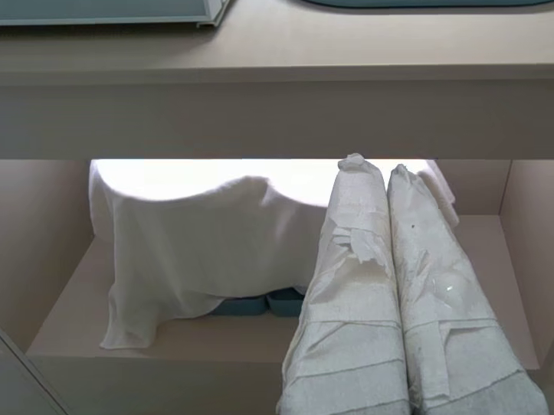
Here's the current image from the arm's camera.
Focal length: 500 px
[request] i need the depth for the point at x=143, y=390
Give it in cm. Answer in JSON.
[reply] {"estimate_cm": 89.0}
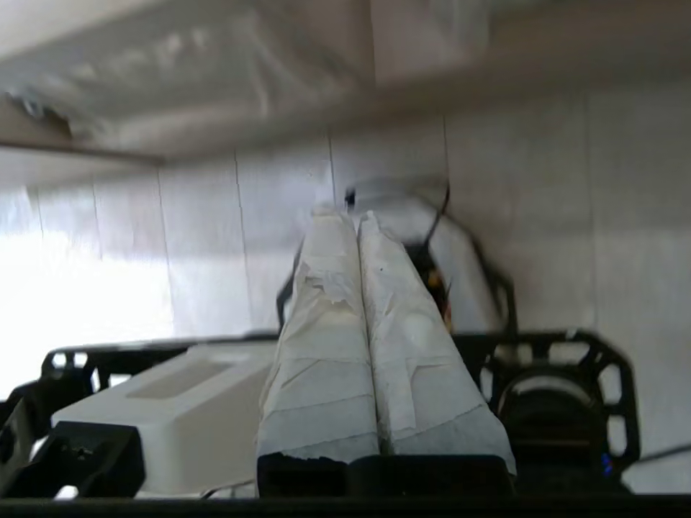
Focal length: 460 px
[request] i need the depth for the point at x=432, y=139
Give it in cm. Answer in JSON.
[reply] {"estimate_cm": 126.1}
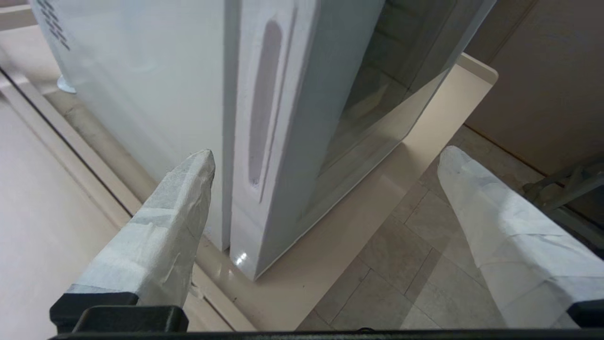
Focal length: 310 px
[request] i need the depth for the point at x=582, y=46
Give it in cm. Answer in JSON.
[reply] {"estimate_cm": 158.6}
